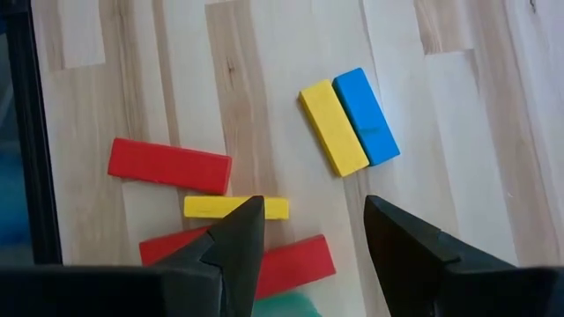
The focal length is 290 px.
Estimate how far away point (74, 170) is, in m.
0.23
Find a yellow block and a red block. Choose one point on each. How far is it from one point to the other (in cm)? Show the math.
Yellow block: at (318, 96), depth ≈ 22.0 cm
Red block: at (157, 163), depth ≈ 21.5 cm
Gap across the image ≈ 13.3 cm
Depth gap = 22.0 - 21.5 = 0.5 cm
Straight-line distance = sqrt(gap across the image^2 + depth gap^2) = sqrt(13.3^2 + 0.5^2) = 13.3 cm
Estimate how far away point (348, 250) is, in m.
0.23
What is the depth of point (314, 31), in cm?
23.9
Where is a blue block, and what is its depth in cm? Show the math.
Position in the image: (351, 84)
Edges: (345, 73), (386, 159)
Size in pixels = sqrt((386 - 345)^2 + (159 - 73)^2) = 95 px
Physical size ≈ 7.4 cm
Depth = focal length * physical size / size in pixels = 290 * 7.4 / 95 = 22.6 cm
